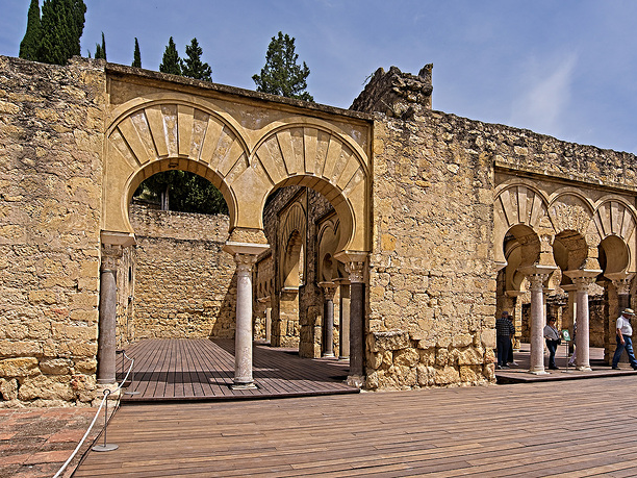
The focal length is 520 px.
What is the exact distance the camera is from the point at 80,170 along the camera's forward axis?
20.6 ft

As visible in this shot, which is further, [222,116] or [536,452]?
[222,116]

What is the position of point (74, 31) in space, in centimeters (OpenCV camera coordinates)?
(-1475, -1253, 3151)

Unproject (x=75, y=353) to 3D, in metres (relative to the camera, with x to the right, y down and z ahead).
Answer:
(-2.82, 1.33, 6.05)

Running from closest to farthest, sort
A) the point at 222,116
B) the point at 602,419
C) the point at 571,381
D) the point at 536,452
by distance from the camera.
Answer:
the point at 536,452
the point at 602,419
the point at 222,116
the point at 571,381

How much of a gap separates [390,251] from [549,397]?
3.03m

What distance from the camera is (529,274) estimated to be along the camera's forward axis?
9.68 metres

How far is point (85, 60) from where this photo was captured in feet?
21.6

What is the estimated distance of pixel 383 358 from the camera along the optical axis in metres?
7.49

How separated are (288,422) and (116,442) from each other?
1.72m

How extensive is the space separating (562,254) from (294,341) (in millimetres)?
7925

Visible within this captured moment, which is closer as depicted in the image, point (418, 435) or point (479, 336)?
point (418, 435)

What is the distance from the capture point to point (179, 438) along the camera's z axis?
4.67m

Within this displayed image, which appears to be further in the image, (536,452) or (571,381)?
(571,381)

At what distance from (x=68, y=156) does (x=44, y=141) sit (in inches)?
12.2

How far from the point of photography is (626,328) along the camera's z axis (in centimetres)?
1013

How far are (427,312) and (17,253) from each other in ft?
18.2

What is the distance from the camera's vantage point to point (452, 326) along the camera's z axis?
8084 millimetres

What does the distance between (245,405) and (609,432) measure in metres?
4.01

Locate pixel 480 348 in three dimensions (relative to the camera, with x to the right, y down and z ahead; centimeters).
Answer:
(261, 176, 829)

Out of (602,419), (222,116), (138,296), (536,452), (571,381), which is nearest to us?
(536,452)

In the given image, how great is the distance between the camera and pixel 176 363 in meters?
10.4

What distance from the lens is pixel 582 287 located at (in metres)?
10.1
